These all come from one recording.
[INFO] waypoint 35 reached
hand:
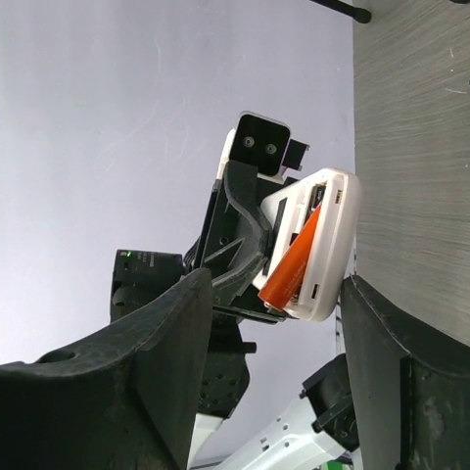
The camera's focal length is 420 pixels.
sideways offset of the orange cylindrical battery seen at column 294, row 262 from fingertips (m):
0.006 to the right
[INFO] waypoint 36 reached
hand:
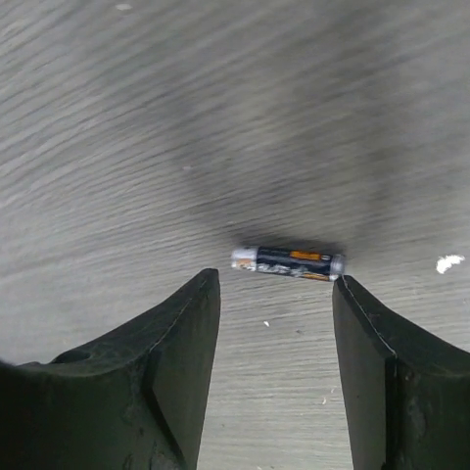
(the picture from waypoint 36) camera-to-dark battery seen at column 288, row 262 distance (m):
0.159
